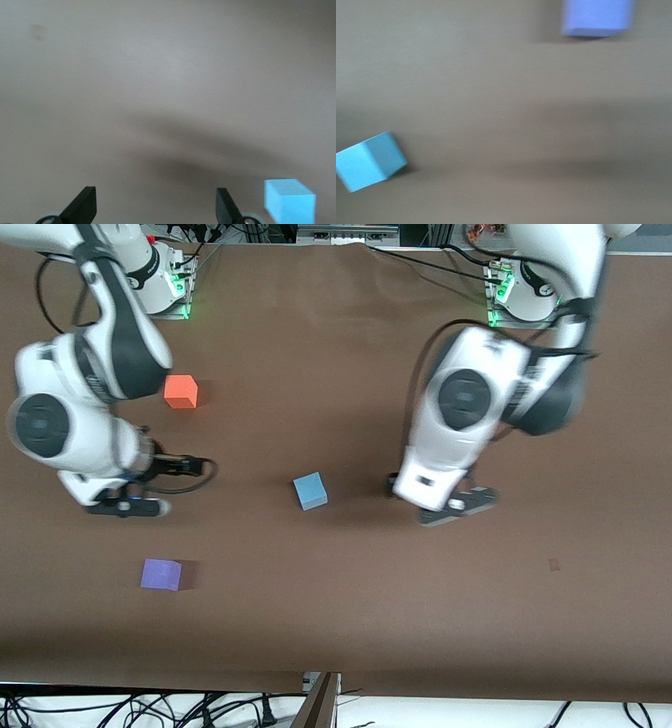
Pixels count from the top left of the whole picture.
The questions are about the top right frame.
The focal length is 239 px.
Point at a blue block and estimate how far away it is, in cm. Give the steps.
Pixel: (367, 161)
Edges: (359, 143), (376, 182)
Size in the image = √((376 - 359)² + (182 - 143)²) = 43 px
Actual size ≈ 5.9 cm
Depth = focal length · actual size / size in the image = 239 · 5.9 / 43 = 32.8 cm
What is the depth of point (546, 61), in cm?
33.2
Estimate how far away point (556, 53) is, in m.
0.328
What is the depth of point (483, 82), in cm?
34.6
